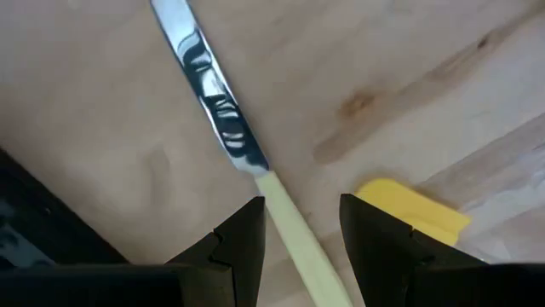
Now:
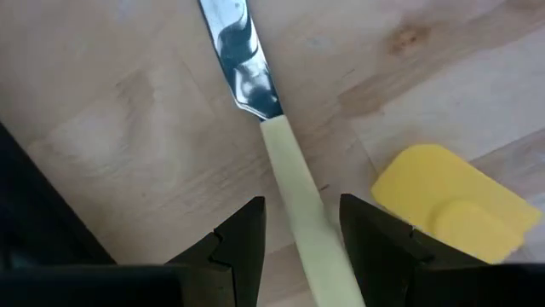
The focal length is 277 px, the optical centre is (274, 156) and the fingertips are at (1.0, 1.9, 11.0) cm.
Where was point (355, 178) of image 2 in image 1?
[331, 206]
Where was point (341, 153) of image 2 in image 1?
[319, 191]
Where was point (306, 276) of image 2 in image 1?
[302, 281]
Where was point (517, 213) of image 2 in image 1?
[450, 221]
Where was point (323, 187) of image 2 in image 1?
[308, 214]
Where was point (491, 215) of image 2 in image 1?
[432, 224]
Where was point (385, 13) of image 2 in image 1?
[339, 89]
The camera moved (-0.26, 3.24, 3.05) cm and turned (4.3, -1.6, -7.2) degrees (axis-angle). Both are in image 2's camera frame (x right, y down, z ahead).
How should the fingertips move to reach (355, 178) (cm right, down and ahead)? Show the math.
Match in image 1: (331, 206)
Lens distortion: small
Without the rotation = (331, 206) rotated by (-4.3, 1.6, 7.2) degrees = (332, 236)
Disparity in y = 236 - 178 = 58 px
Pixels from centre = 236 - 156 = 80 px
Depth = (focal length × move down - pixels from centre × move ahead) / disparity = (277 × 3.24 - 80 × 3.05) / 58 = (897.48 - 244) / 58 = 653.48 / 58 = 11.3 cm
Right of the camera = (x - centre x) × depth / focal length = (355 - 274) × 11.3 / 277 = 3.3 cm
Down from the camera = (y - centre y) × depth / focal length = (178 - 156) × 11.3 / 277 = 0.9 cm
From the fingertips = (right, down, depth) - fingertips = (3.3, 0.9, 11.3) - (1.0, 1.9, 11.0) = (2.3, -1.0, 0.3) cm
Is that point where the fingertips would close? maybe
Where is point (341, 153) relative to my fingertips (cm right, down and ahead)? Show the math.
Match in image 1: (319, 191)
Lens distortion: small
Without the rotation = (319, 191) rotated by (-4.3, 1.6, 7.2) degrees = (321, 219)
Disparity in y = 219 - 153 = 66 px
Pixels from centre = 219 - 156 = 63 px
Depth = (focal length × move down - pixels from centre × move ahead) / disparity = (277 × 3.24 - 63 × 3.05) / 66 = (897.48 - 192.15) / 66 = 705.33 / 66 = 10.7 cm
Right of the camera = (x - centre x) × depth / focal length = (341 - 274) × 10.7 / 277 = 2.6 cm
Down from the camera = (y - centre y) × depth / focal length = (153 - 156) × 10.7 / 277 = -0.1 cm
From the fingertips = (right, down, depth) - fingertips = (2.6, -0.1, 10.7) - (1.0, 1.9, 11.0) = (1.6, -2.0, -0.3) cm
Is that point where the fingertips would close? no
